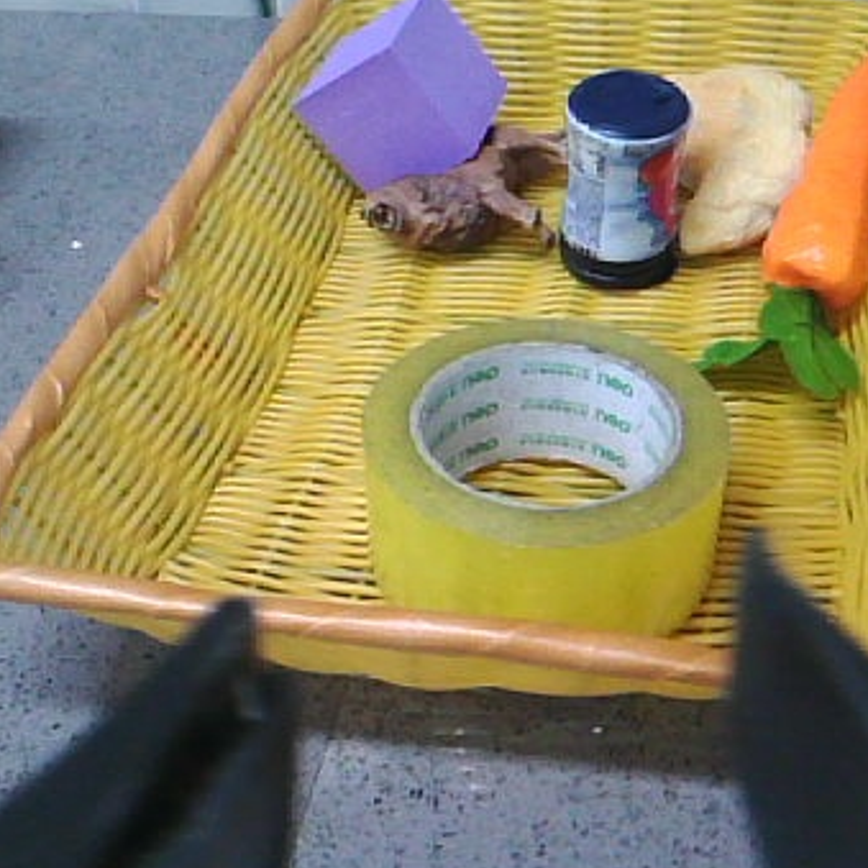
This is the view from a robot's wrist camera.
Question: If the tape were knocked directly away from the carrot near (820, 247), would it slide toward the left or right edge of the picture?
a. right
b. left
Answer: b. left

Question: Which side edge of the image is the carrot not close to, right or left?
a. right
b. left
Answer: b. left

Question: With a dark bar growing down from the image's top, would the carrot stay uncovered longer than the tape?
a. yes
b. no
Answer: b. no

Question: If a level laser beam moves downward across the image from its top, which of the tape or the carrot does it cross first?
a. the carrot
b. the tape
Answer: a. the carrot

